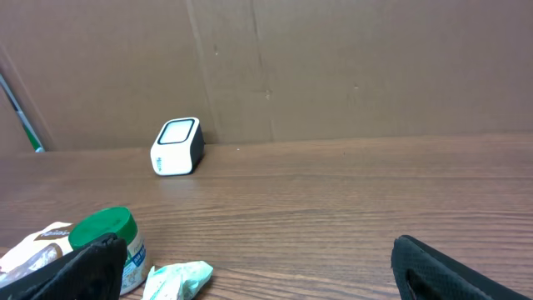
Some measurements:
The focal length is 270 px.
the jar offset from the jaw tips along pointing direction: 177 mm.
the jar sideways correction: Left: 178 mm.
